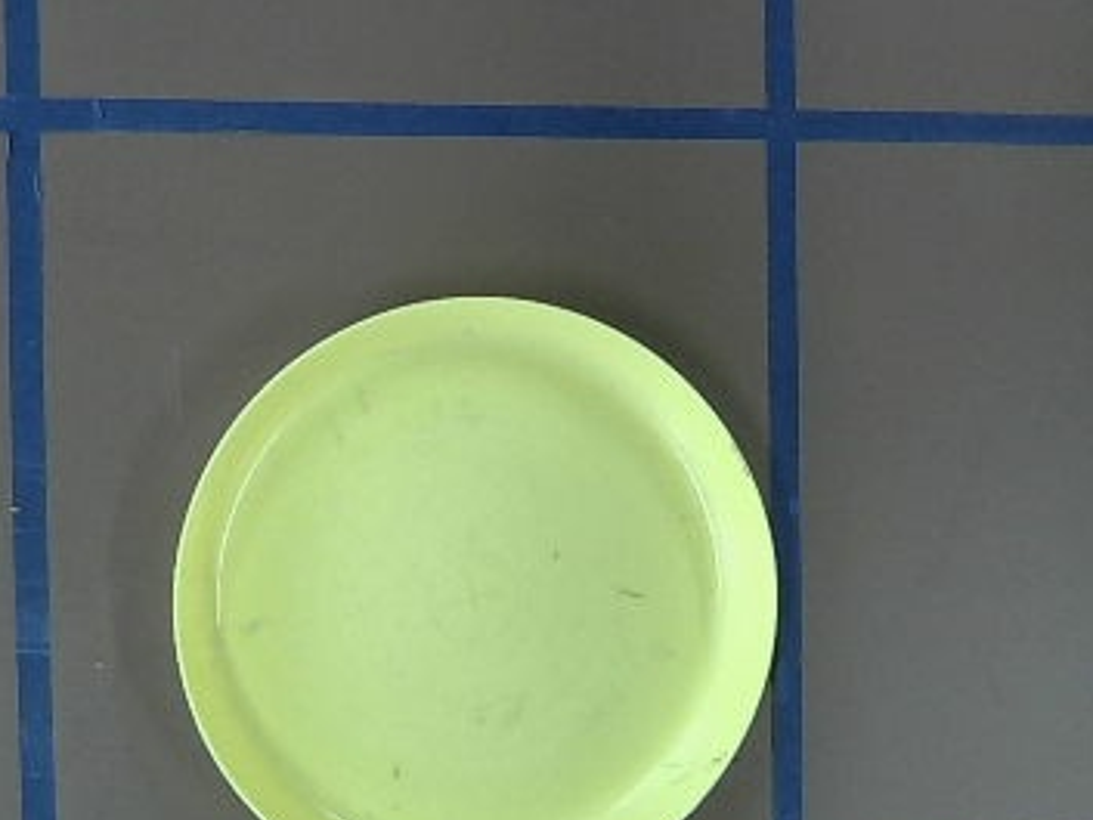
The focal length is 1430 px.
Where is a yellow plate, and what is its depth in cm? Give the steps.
Location: (478, 592)
Endpoints: (174, 601), (772, 601)
Size in the image = 772 − 174 = 598 px
Actual size ≈ 18.5 cm
Depth = focal length × actual size ÷ size in the image = 1430 × 18.5 ÷ 598 = 44.2 cm
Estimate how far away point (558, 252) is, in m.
0.45
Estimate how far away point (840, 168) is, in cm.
46.0
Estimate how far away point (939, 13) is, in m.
0.46
